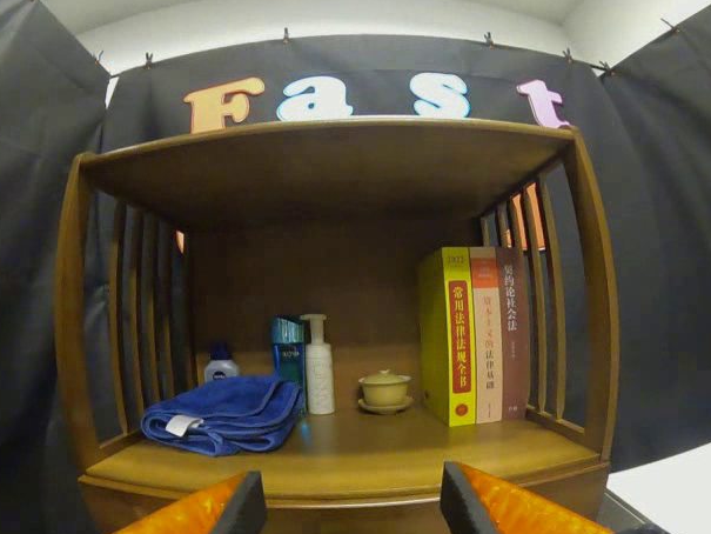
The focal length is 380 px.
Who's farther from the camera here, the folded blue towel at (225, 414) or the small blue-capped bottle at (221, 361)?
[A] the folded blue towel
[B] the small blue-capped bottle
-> B
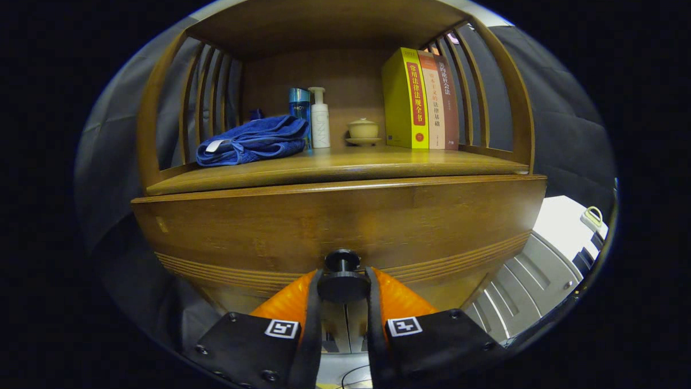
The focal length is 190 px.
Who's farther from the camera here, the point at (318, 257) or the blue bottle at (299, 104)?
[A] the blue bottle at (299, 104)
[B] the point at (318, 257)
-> A
